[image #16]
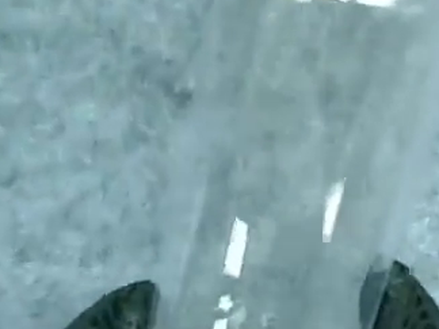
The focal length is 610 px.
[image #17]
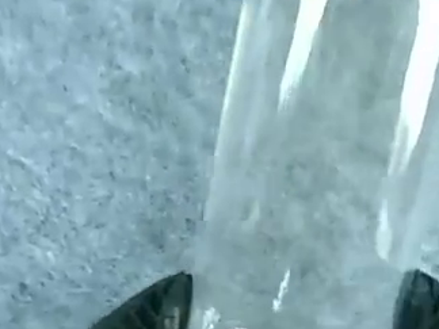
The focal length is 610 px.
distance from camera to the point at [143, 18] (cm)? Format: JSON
{"result_cm": 12.8}
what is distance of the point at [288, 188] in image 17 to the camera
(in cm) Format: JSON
{"result_cm": 12.6}
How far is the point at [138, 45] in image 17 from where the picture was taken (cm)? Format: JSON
{"result_cm": 12.9}
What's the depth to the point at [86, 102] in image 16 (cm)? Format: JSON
{"result_cm": 12.5}
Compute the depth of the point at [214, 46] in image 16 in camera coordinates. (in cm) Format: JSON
{"result_cm": 12.0}
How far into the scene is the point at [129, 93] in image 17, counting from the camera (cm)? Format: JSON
{"result_cm": 13.2}
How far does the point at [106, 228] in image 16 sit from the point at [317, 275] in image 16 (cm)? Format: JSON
{"result_cm": 4.6}
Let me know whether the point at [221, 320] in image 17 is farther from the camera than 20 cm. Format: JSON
{"result": false}
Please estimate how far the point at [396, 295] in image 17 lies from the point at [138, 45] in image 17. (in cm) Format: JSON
{"result_cm": 7.7}
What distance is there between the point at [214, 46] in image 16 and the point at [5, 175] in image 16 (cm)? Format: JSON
{"result_cm": 5.0}
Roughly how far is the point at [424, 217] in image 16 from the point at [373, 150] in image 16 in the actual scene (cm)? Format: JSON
{"result_cm": 1.9}
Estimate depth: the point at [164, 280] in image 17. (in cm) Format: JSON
{"result_cm": 12.1}
